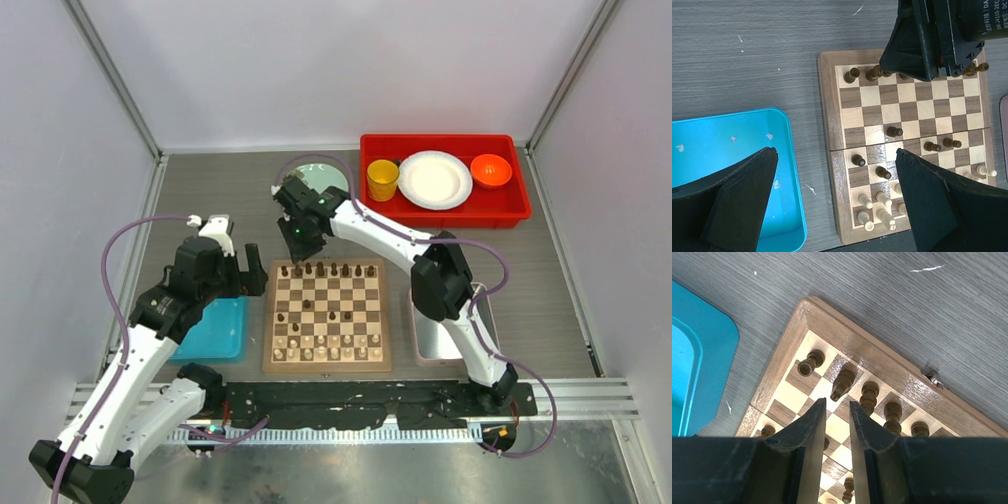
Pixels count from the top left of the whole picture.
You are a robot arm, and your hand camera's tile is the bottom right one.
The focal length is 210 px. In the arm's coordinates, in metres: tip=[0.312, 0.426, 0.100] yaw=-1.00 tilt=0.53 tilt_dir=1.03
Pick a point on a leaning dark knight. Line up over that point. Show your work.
Leaning dark knight: at (843, 382)
Going straight down, the gripper lands at: (844, 389)
Gap right in the picture: about -0.001 m
Gap up in the picture: about 0.003 m
Picture right, in the arm's axes = (cos(yaw), sin(yaw)) = (cos(-1.00), sin(-1.00)) = (0.540, -0.841)
Picture up, in the arm's axes = (-sin(yaw), cos(yaw)) = (0.841, 0.540)
Move = gap right * picture right + gap up * picture up = -0.001 * (0.540, -0.841) + 0.003 * (0.841, 0.540) = (0.002, 0.002) m
Target = tip + move = (0.312, 0.426) + (0.002, 0.002) = (0.314, 0.428) m
Distance to move = sqrt(0.002^2 + 0.002^2) = 0.003 m
Lined up before moving (within 0.02 m)? 0.003 < 0.02, so yes
